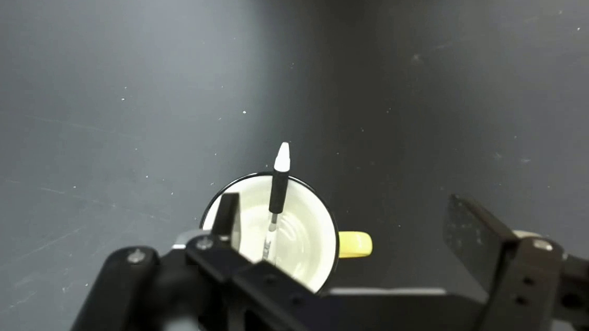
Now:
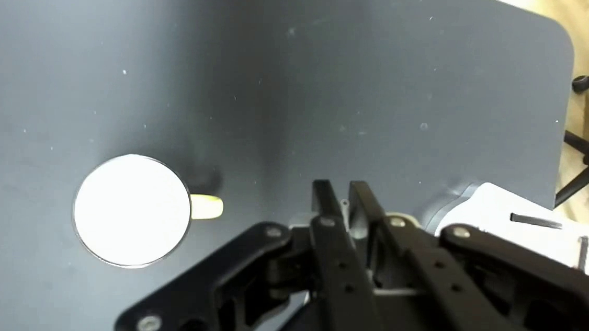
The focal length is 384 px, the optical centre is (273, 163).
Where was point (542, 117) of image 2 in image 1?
out of view
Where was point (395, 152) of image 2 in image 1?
[577, 183]
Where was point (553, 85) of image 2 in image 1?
out of view
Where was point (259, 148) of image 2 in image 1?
[397, 184]
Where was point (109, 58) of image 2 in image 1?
[229, 100]
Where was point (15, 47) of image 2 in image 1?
[143, 97]
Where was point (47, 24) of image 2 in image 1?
[172, 74]
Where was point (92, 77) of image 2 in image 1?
[213, 118]
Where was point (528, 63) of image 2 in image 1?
out of view
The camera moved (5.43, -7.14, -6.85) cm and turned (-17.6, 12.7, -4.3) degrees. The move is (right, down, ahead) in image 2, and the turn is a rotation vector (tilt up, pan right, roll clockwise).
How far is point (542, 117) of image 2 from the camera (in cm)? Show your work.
In image 1: out of view, so can't triangulate
Depth ≈ 55.4 cm
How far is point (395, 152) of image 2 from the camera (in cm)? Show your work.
In image 1: (577, 183)
Lens distortion: small
With the camera's turn undone = (577, 183) rotated by (17.6, -12.7, 4.3) degrees = (464, 85)
Disparity in x = 464 - 395 = 69 px
Pixels from centre = 464 - 273 = 191 px
Depth = (focal length · move right - pixels from centre · move ahead) / disparity = (384 · 5.43 - 191 · (-6.85)) / 69 = (2085.12 - (-1308.35)) / 69 = 3393.47 / 69 = 49.2 cm
